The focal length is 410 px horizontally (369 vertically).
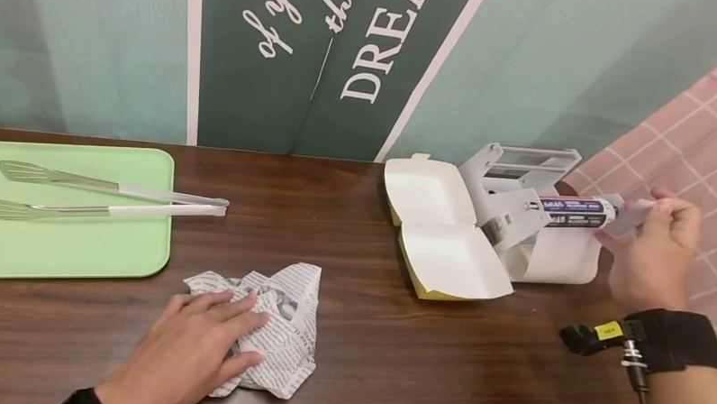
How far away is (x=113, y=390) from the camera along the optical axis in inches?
11.16

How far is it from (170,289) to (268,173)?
0.26 metres

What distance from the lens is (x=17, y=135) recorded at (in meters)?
0.51

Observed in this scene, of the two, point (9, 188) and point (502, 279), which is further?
point (502, 279)

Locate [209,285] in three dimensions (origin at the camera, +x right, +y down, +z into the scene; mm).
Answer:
(-160, 101, 428)

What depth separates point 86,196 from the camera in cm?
45.5

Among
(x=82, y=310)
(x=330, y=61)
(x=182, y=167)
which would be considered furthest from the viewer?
(x=182, y=167)

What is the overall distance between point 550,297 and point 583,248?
89mm

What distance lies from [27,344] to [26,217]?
16.4cm

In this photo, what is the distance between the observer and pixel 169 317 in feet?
1.15

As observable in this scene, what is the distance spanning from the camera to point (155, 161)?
531 millimetres

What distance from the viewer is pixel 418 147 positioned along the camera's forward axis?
0.69 m

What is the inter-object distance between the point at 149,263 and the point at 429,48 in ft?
1.44

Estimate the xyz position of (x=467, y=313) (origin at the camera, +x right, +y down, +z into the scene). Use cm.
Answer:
(13.4, 15.8, 57.1)

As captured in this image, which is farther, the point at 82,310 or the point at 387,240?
the point at 387,240

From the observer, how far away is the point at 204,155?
61.5 centimetres

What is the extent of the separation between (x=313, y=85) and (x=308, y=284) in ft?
0.93

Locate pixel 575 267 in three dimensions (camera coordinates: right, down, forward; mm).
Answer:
(270, 93, 608)

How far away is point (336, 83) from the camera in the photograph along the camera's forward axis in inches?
22.34

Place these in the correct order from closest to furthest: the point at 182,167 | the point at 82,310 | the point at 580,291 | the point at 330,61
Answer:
the point at 82,310
the point at 330,61
the point at 182,167
the point at 580,291

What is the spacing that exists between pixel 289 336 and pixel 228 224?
0.20 metres

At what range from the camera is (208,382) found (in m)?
0.33
